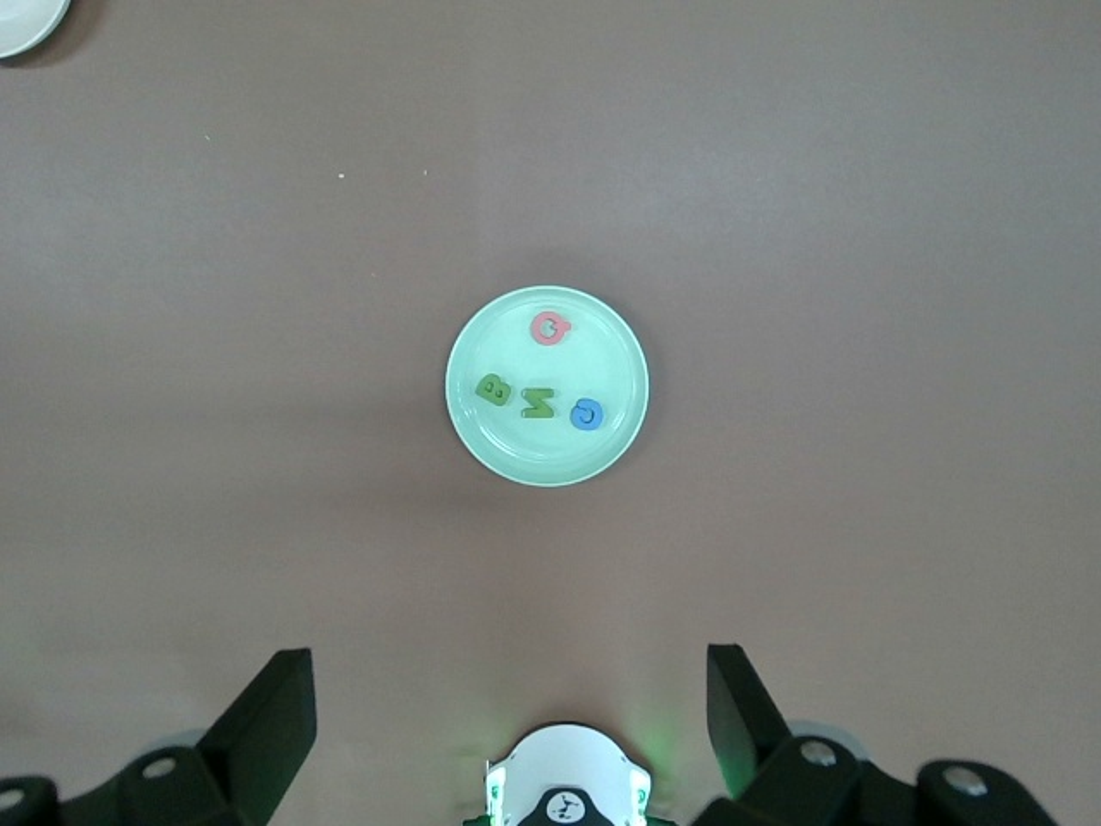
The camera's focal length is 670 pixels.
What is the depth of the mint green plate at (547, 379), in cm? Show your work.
True size ≈ 19.7 cm
Opposite edges: (446, 386), (647, 386)
Size in pixels = 647 - 446 = 201 px
Depth = focal length · true size / size in pixels = 670 · 19.7 / 201 = 65.7 cm
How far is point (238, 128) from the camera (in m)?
0.634
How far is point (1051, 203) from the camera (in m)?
0.620
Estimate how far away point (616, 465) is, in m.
0.688
